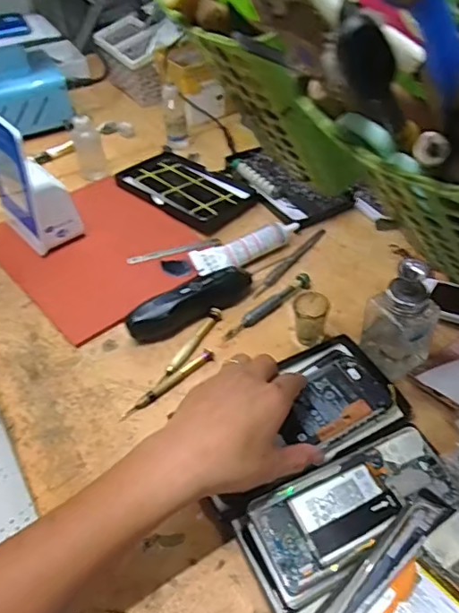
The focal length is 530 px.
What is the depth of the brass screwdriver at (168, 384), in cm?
51.7
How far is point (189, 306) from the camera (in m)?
0.56
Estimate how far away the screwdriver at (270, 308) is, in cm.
58.2
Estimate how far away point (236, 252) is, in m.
0.62
